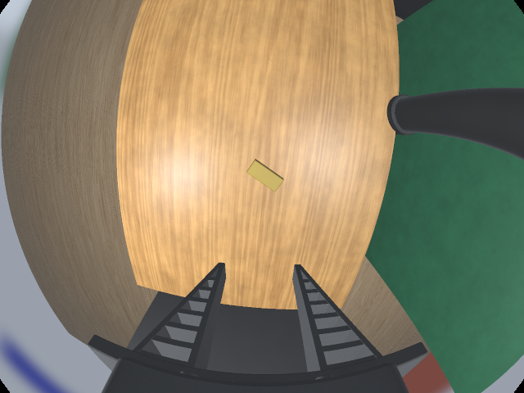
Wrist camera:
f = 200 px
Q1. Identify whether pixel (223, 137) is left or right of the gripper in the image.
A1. Hmm, left.

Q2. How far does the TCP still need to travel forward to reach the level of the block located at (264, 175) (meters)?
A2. Close to 0.268 meters.

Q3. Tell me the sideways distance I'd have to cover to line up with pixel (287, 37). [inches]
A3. That's 2.0 inches right.

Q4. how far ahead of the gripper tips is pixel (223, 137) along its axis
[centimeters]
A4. 28.7 centimeters or so.

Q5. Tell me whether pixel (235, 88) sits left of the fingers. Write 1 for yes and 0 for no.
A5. 1

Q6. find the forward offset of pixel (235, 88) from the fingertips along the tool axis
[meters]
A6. Roughly 0.286 meters ahead of the tips.

